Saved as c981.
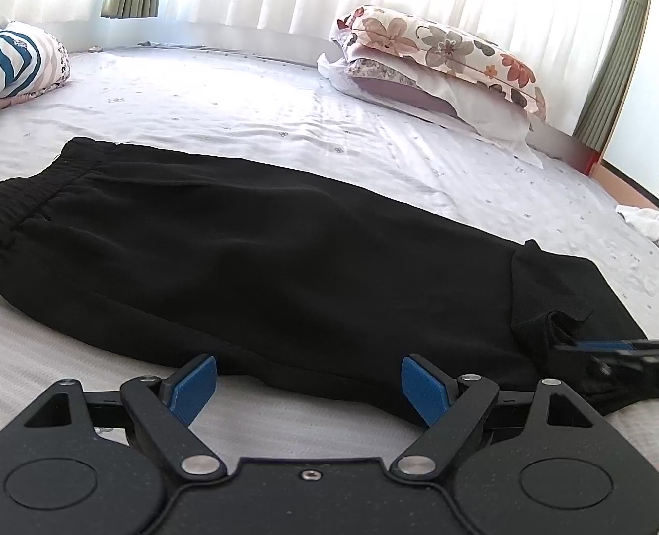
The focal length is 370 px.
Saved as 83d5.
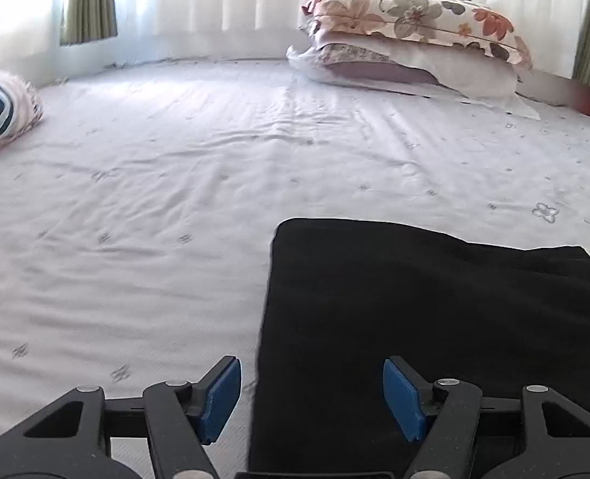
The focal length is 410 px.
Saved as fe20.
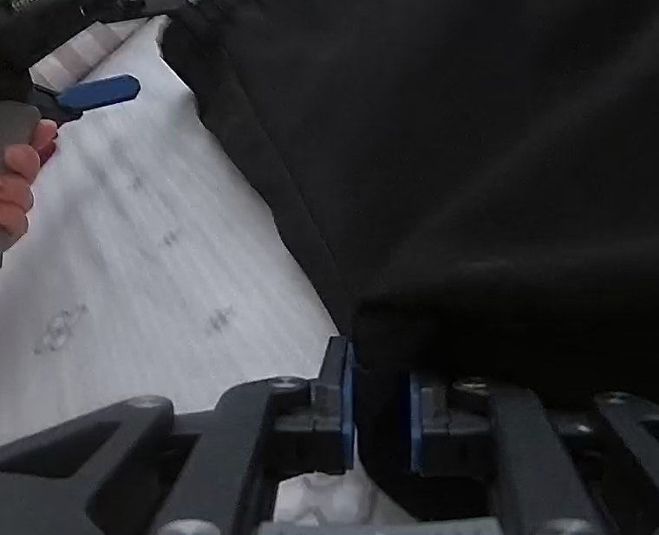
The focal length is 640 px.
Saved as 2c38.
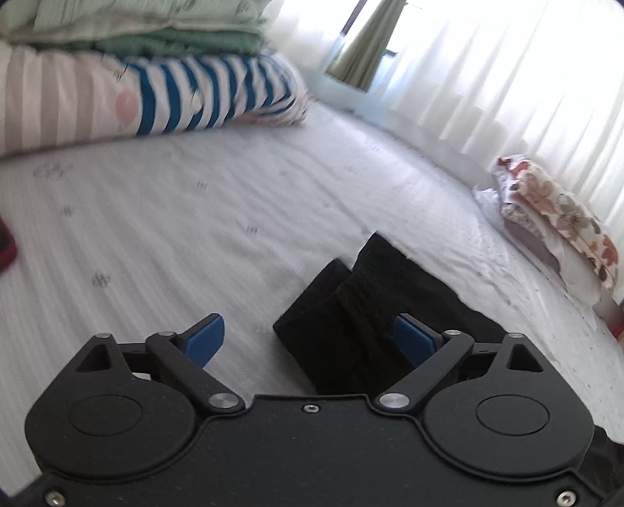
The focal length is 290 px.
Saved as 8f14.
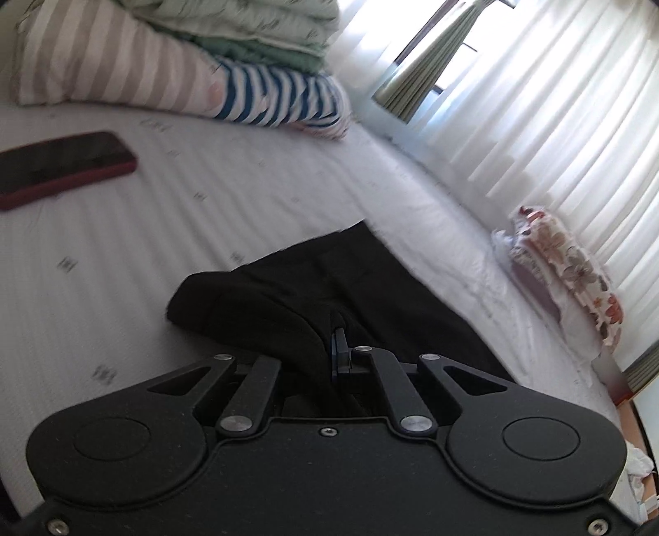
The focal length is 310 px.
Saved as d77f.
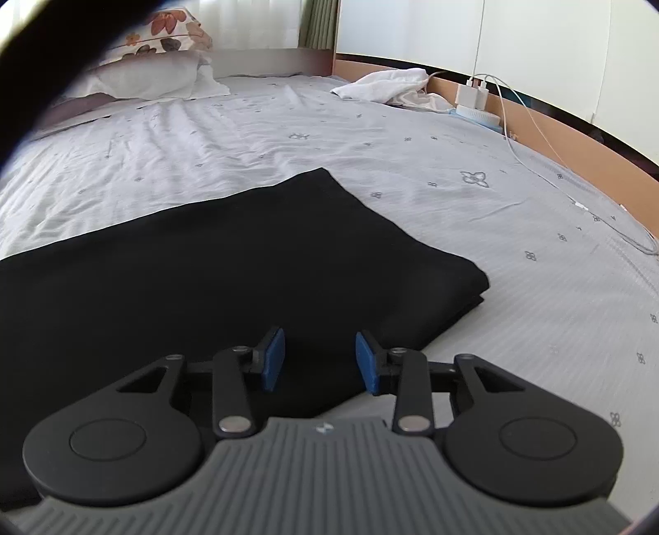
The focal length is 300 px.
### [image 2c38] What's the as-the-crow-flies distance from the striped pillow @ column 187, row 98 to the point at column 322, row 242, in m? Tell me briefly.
Roughly 0.291m in a straight line.

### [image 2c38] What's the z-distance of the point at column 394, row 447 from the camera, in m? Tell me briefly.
0.045m from the camera.

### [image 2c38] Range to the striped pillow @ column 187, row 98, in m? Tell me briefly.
It's about 0.361m away.

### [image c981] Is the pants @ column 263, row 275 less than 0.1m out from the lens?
No.

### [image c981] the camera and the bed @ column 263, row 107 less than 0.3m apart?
No.

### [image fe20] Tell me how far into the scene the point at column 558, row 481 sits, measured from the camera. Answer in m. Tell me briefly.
The camera is 0.067m from the point at column 558, row 481.

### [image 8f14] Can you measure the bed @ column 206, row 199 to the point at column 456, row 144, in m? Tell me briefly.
1.539m or so.

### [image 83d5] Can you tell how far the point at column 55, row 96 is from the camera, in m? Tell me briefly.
Roughly 1.063m.

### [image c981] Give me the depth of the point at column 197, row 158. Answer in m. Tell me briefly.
About 0.328m.

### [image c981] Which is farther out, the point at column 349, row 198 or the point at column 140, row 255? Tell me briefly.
I think the point at column 349, row 198.

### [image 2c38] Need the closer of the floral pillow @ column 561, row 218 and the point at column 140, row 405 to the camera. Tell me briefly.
The point at column 140, row 405 is closer to the camera.

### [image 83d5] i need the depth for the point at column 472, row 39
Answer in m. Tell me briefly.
About 1.044m from the camera.

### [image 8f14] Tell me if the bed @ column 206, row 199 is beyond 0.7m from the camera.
No.

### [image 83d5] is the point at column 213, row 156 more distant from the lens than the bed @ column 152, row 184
Yes.

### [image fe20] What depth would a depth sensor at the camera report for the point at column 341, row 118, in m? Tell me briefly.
Maybe 0.248m.

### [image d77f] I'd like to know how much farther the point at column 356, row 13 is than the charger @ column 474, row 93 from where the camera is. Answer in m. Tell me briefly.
About 0.339m.

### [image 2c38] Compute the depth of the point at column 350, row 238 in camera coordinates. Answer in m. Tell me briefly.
Approximately 0.353m.

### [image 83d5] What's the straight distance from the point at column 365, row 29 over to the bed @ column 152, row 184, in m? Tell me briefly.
0.880m or so.

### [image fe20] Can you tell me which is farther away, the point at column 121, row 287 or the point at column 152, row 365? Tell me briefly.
The point at column 121, row 287.

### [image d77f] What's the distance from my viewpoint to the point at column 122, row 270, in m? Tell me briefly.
That's 0.187m.

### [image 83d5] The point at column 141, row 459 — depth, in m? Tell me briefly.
Close to 0.179m.

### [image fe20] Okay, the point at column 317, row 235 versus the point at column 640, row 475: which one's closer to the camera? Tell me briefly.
Going with the point at column 640, row 475.

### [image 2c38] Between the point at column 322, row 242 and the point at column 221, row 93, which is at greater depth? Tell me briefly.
The point at column 221, row 93 lies farther out.

